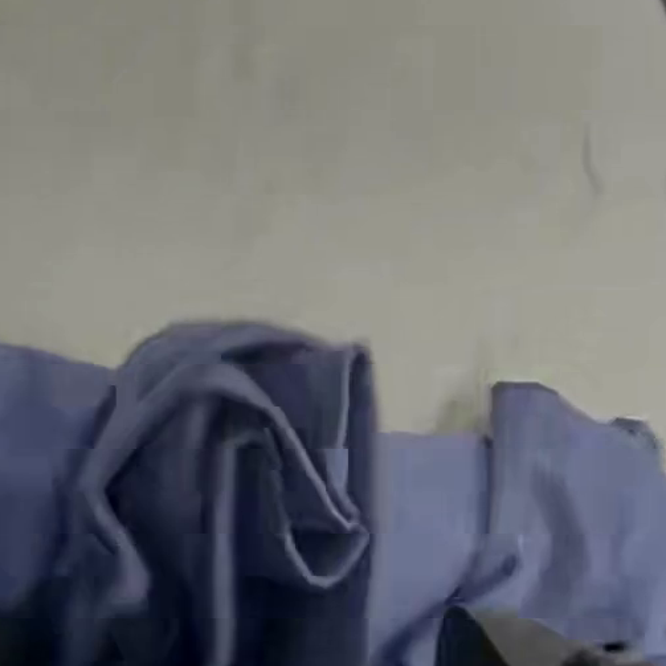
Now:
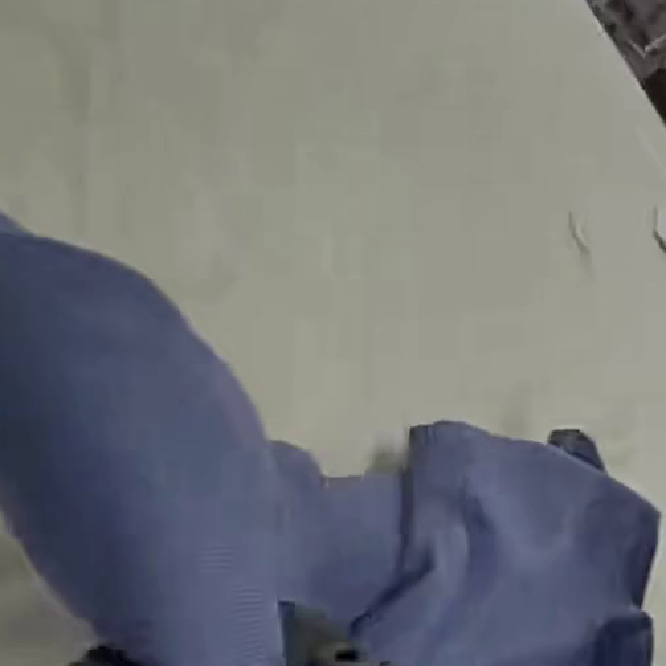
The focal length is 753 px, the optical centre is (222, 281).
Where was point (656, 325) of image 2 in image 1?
[656, 303]
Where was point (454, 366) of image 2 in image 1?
[388, 292]
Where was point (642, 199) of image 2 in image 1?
[662, 150]
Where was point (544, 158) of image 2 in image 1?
[567, 57]
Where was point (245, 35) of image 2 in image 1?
out of view
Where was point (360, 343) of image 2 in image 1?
[231, 216]
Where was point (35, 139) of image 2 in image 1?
out of view
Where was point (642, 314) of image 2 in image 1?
[644, 285]
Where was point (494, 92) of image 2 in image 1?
out of view
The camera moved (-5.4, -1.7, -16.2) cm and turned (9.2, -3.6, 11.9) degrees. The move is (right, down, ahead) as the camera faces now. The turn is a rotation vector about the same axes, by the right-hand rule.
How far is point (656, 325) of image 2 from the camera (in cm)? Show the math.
Same point in image 1: (656, 303)
Lens distortion: too large to triangulate
Depth: about 62.8 cm
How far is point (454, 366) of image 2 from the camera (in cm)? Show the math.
Same point in image 1: (388, 292)
Lens distortion: too large to triangulate
Depth: about 41.3 cm
